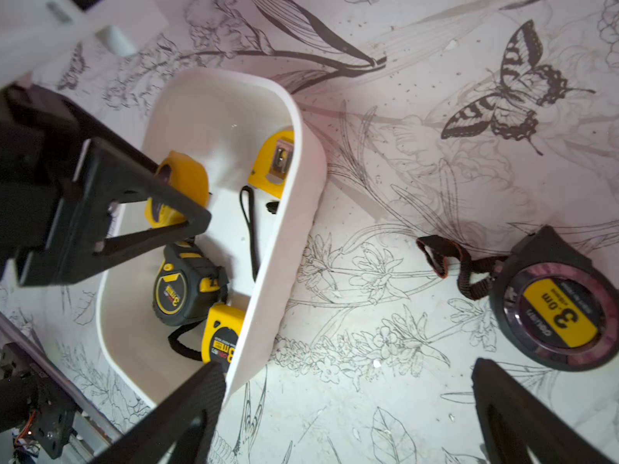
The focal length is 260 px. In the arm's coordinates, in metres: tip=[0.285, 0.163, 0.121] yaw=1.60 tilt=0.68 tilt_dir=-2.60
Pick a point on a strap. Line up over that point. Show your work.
Strap: at (443, 248)
Where the gripper would land: (403, 316)
Gap right in the picture ≈ 0.031 m
Gap up in the picture ≈ 0.048 m
Picture right, in the arm's axes = (cos(yaw), sin(yaw)) = (cos(1.60), sin(1.60)) = (-0.029, 1.000)
Picture up, in the arm's axes = (-sin(yaw), cos(yaw)) = (-1.000, -0.029)
Move = gap right × picture right + gap up × picture up = 0.031 × (-0.029, 1.000) + 0.048 × (-1.000, -0.029) = (-0.049, 0.030) m
New position = tip + move = (0.285, 0.163) + (-0.049, 0.030) = (0.236, 0.193) m
Distance to move = √((-0.049)² + 0.030²) = 0.057 m
Lined up before the move (within 0.02 m)? 0.057 ≥ 0.02, so no
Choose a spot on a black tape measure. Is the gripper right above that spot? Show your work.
Black tape measure: at (567, 318)
Where the gripper would land: (403, 316)
Gap right in the picture ≈ 0.090 m
Gap up in the picture ≈ 0.013 m
Picture right, in the arm's axes = (cos(yaw), sin(yaw)) = (cos(1.60), sin(1.60)) = (-0.029, 1.000)
Picture up, in the arm's axes = (-sin(yaw), cos(yaw)) = (-1.000, -0.029)
Move = gap right × picture right + gap up × picture up = 0.090 × (-0.029, 1.000) + 0.013 × (-1.000, -0.029) = (-0.016, 0.090) m
New position = tip + move = (0.285, 0.163) + (-0.016, 0.090) = (0.269, 0.253) m
Distance to move = √((-0.016)² + 0.090²) = 0.091 m
Lined up (within 0.02 m)? 0.091 ≥ 0.02, so no
